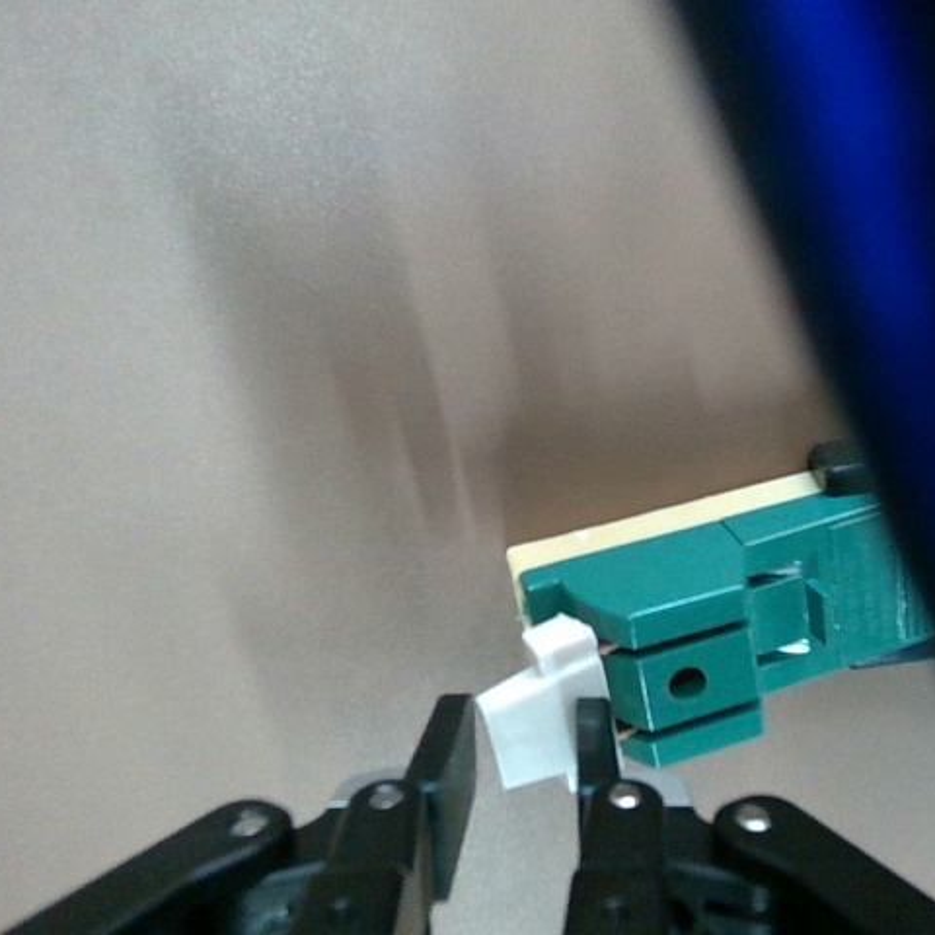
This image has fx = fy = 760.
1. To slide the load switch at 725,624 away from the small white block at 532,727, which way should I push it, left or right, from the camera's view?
right
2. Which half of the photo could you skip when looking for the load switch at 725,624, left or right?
left
